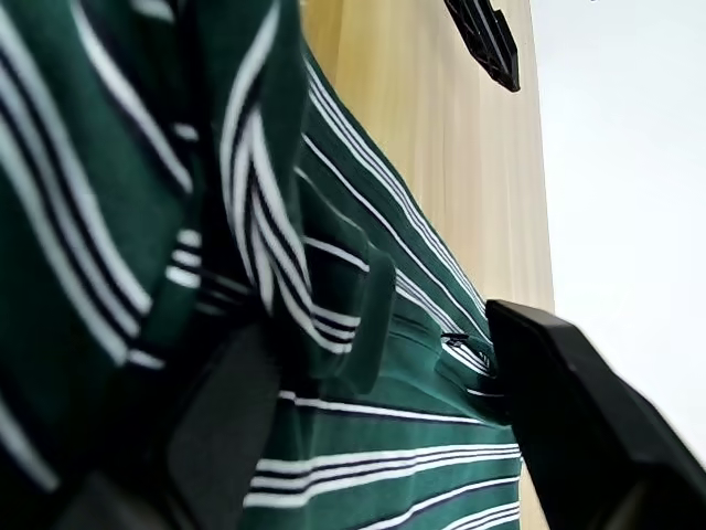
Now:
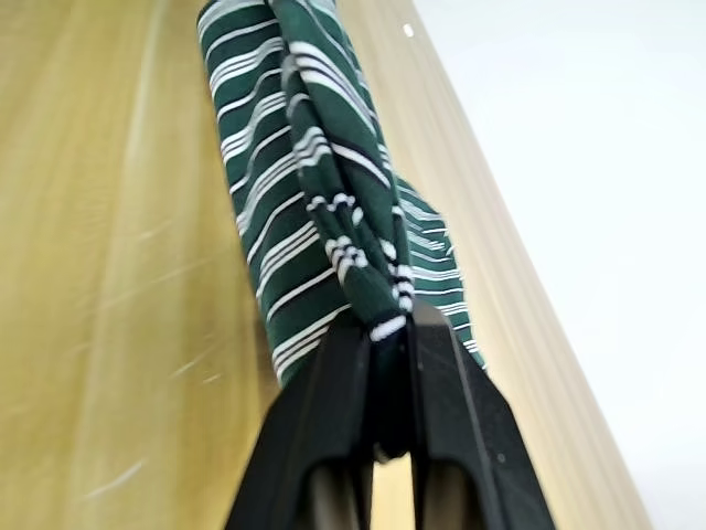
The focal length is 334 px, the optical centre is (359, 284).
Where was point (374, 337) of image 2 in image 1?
moved
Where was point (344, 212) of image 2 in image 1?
moved
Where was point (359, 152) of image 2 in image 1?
moved
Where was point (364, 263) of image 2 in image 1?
moved
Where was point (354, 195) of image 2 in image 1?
moved
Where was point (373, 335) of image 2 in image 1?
moved
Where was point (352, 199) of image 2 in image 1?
moved
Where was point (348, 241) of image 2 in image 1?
moved
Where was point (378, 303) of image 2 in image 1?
moved
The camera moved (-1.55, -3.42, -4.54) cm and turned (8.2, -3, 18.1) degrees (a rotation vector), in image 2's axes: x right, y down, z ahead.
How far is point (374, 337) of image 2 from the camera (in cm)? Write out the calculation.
Match in image 1: it moved, so can't triangulate
Depth ~ 7.2 cm
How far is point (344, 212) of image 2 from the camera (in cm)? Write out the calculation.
Match in image 1: it moved, so can't triangulate
Depth ~ 8.8 cm
